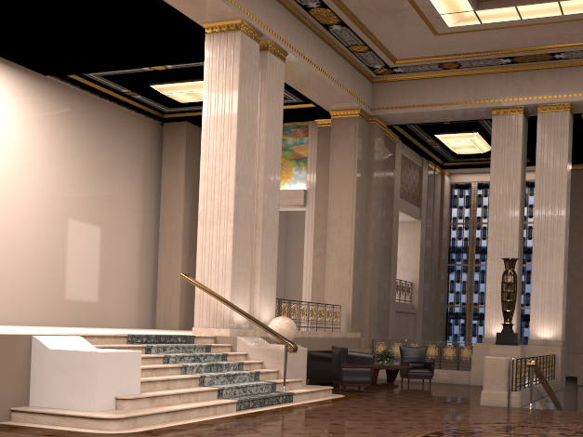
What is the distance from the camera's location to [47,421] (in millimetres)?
8852

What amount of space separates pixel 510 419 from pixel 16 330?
23.0ft

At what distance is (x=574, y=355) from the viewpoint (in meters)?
23.4

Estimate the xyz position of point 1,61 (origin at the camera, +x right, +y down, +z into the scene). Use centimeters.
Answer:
(-580, -309, 1731)

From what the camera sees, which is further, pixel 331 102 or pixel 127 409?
pixel 331 102

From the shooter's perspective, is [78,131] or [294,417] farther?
[78,131]

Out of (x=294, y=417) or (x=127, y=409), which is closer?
(x=127, y=409)

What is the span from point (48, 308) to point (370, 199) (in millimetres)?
7858

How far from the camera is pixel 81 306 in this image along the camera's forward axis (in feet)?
62.6

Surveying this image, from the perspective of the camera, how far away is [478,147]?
2281cm

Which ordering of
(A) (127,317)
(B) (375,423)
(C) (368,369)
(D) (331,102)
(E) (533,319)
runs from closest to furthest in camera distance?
1. (B) (375,423)
2. (C) (368,369)
3. (E) (533,319)
4. (D) (331,102)
5. (A) (127,317)

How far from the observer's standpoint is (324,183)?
67.6 feet

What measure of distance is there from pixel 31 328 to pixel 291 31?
7.30 m

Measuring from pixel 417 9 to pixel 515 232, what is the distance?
551 cm

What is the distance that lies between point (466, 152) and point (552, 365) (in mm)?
8101

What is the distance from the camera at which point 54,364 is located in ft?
30.4

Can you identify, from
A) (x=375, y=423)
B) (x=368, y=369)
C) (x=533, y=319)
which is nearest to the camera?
(x=375, y=423)

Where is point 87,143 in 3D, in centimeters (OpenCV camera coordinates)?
(-469, -169, 1958)

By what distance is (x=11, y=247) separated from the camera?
17.2 meters

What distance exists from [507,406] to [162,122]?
12672 millimetres

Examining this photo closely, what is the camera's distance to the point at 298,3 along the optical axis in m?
16.0

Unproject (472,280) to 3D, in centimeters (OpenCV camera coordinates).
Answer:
(582, 196, 2602)

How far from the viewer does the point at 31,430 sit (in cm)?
834
